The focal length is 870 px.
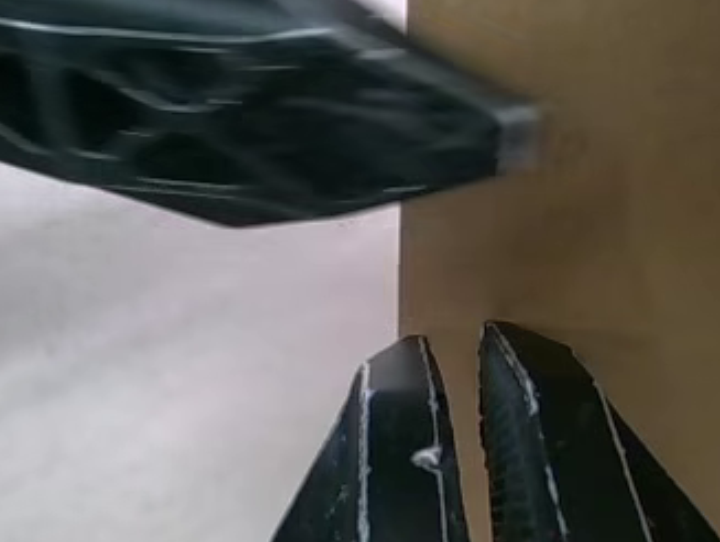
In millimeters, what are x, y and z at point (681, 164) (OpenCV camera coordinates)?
(30, -10, 80)

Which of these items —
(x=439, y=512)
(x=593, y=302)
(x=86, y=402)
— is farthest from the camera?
(x=86, y=402)

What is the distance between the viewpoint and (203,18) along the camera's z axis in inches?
3.08

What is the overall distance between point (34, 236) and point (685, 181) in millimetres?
195

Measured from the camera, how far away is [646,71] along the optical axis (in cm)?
7.7

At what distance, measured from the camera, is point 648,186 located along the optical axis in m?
0.082

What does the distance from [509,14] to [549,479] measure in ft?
0.134

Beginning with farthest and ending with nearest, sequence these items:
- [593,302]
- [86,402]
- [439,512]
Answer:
[86,402]
[593,302]
[439,512]

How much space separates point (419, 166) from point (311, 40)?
16 millimetres

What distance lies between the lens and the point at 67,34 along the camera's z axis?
3.08 inches

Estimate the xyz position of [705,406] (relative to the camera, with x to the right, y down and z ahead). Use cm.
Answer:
(3.7, 1.5, 9.3)

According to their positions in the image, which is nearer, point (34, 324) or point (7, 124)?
point (7, 124)

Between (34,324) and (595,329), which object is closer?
(595,329)

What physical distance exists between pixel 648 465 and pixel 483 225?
31mm

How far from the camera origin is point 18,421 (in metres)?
0.193

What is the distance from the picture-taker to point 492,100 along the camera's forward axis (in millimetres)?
79

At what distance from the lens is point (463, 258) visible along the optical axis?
9.3cm

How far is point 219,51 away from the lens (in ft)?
0.256

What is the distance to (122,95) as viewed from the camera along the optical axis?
0.081 meters

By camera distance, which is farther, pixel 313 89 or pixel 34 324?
pixel 34 324

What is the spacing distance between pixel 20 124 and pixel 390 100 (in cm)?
3.6

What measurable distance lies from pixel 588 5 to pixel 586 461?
3.9 centimetres

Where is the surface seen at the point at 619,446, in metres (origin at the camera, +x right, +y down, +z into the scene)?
(0.021, 0.014, 0.070)
